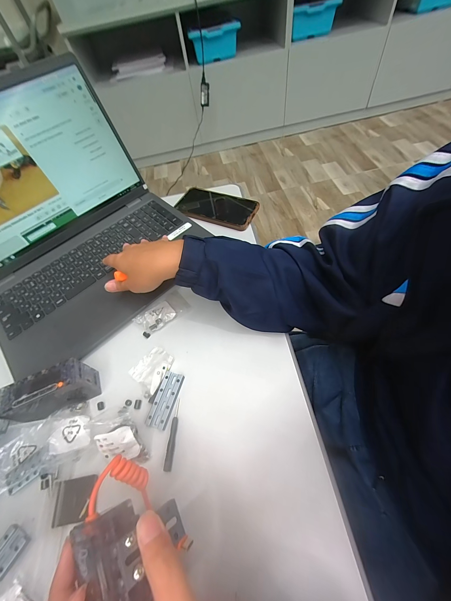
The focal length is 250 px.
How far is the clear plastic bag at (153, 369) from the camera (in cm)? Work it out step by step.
Opposite edges: (140, 386), (171, 355)
Real span parallel to the image plane ≈ 5.6 cm
Span in pixels = √((171 − 140)² + (386 − 355)²) = 44 px
Depth = focal length × real span / span in pixels = 250 × 5.6 / 44 = 31.8 cm
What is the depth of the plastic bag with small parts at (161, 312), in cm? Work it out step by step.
Opposite edges: (140, 327), (182, 296)
Real span parallel to the image plane ≈ 7.8 cm
Span in pixels = √((182 − 140)² + (327 − 296)²) = 52 px
Depth = focal length × real span / span in pixels = 250 × 7.8 / 52 = 37.5 cm
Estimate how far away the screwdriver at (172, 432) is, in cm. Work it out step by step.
Opposite edges: (178, 400), (166, 473)
Real span parallel to the image plane ≈ 8.4 cm
Span in pixels = √((178 − 166)² + (473 − 400)²) = 74 px
Depth = focal length × real span / span in pixels = 250 × 8.4 / 74 = 28.4 cm
